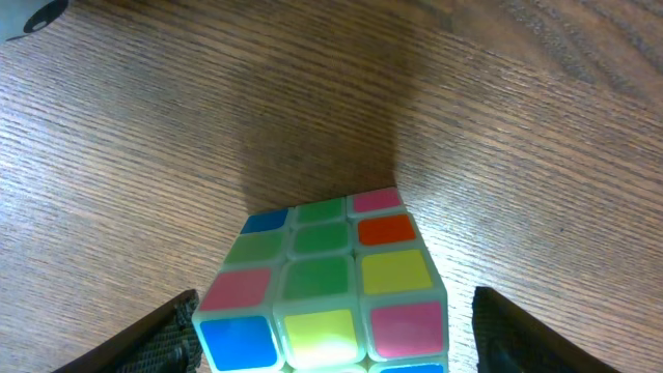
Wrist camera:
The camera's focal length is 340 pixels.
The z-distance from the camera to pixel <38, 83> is 112 millimeters.
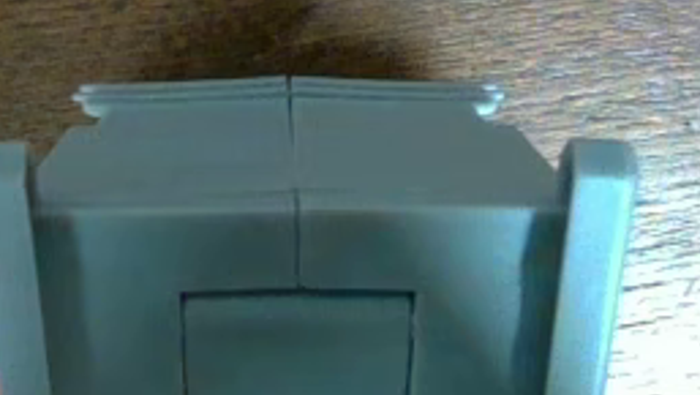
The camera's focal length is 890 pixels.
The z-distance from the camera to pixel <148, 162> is 72 millimeters.
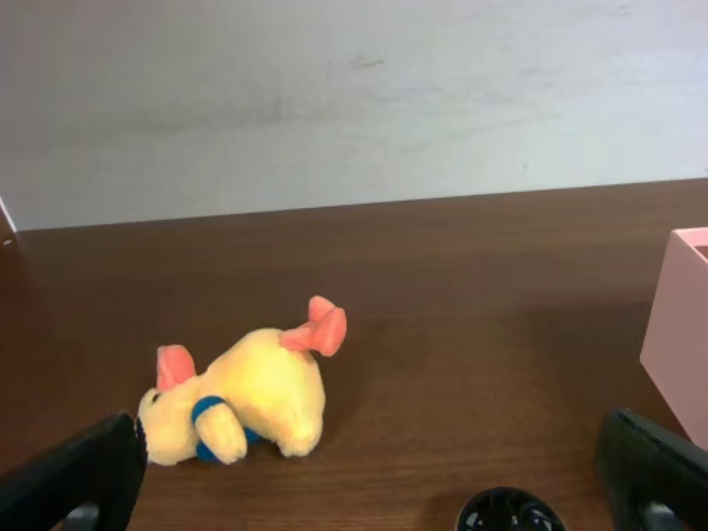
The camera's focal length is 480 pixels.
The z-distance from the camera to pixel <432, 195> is 613 millimeters.
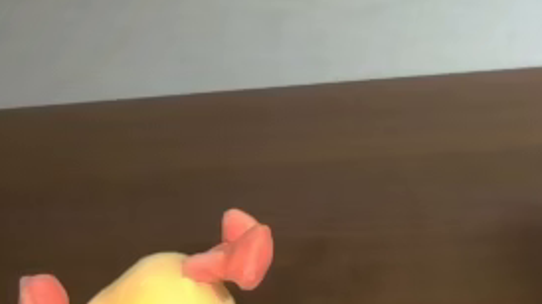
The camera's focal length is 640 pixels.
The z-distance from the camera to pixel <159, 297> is 293 millimeters.
